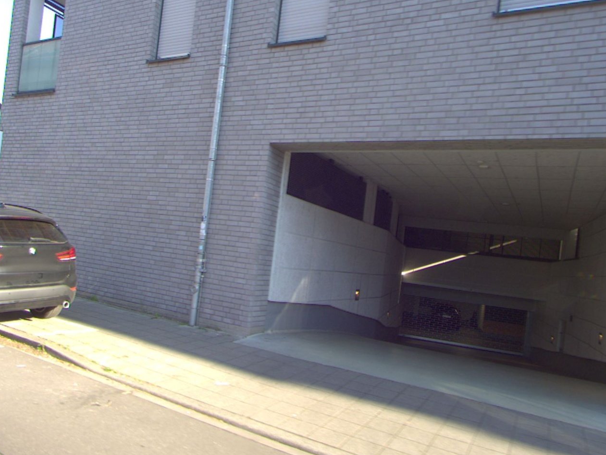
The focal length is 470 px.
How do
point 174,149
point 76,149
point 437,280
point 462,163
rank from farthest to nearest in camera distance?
1. point 437,280
2. point 76,149
3. point 462,163
4. point 174,149

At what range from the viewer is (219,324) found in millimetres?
7611

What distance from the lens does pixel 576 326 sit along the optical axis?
1489 centimetres

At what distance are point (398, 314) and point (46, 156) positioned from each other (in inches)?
599

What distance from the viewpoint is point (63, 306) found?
6.37 metres

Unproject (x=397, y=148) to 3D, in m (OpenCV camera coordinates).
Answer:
(1.38, -1.11, 7.07)

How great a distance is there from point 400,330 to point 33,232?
1938 centimetres

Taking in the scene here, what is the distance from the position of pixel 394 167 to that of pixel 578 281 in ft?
29.8

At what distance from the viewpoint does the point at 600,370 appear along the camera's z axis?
40.3 feet

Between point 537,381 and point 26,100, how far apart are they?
11.6 m

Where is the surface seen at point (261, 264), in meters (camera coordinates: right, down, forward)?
(-0.67, 0.58, 7.62)

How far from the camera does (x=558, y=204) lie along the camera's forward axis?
480 inches

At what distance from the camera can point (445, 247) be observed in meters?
20.9

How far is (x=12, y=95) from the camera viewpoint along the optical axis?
10779mm

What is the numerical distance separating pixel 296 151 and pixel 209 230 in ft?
6.37

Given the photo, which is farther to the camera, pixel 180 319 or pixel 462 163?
pixel 462 163

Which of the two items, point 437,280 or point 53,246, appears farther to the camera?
point 437,280

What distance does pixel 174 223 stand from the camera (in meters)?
8.28

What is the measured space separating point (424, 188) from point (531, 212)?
4099 mm

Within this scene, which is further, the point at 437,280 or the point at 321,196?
the point at 437,280

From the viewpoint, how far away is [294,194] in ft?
28.0

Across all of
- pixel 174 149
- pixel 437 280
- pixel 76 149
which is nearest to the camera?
pixel 174 149

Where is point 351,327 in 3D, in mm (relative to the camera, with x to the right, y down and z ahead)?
(1179, 2348, 11555)
